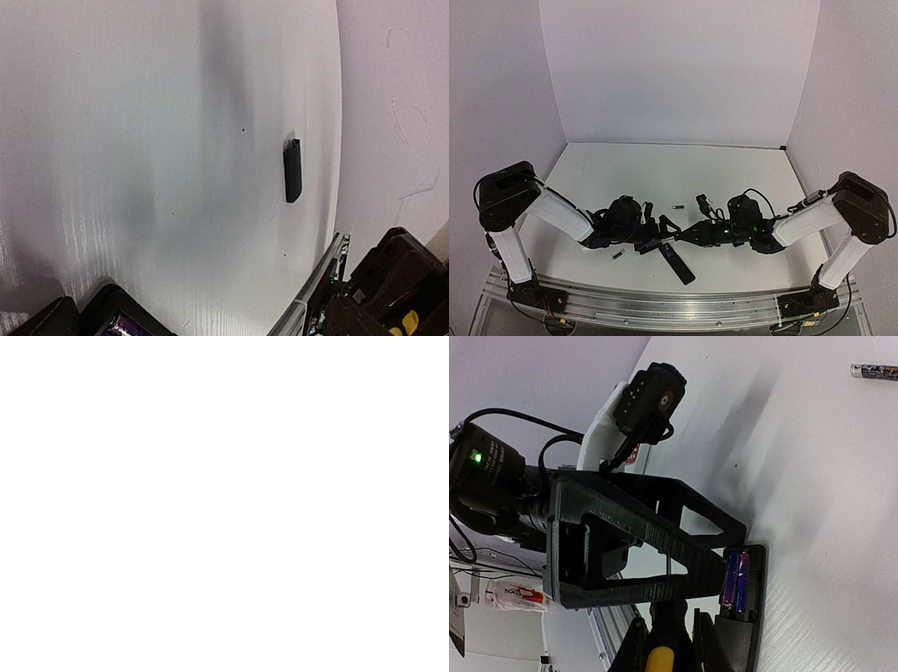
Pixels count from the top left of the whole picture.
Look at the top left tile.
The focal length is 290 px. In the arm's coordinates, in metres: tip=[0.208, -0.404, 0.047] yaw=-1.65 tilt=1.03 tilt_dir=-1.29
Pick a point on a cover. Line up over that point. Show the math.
Cover: pixel (293, 170)
Where the gripper would land: (128, 289)
Error right in the picture ≈ 0.208 m
Error up in the picture ≈ 0.027 m
Picture right, in the arm's axes = (cos(yaw), sin(yaw)) = (cos(-1.65), sin(-1.65)) = (-0.079, -0.997)
Picture up, in the arm's axes = (-sin(yaw), cos(yaw)) = (0.997, -0.079)
Move = error right × picture right + error up × picture up = 0.208 × (-0.079, -0.997) + 0.027 × (0.997, -0.079) = (0.010, -0.210) m
New position = tip + move = (0.208, -0.404) + (0.010, -0.210) = (0.218, -0.614) m
Distance to move = √(0.010² + (-0.210)²) = 0.210 m
Lined up before the move (within 0.02 m)? 0.210 ≥ 0.02, so no
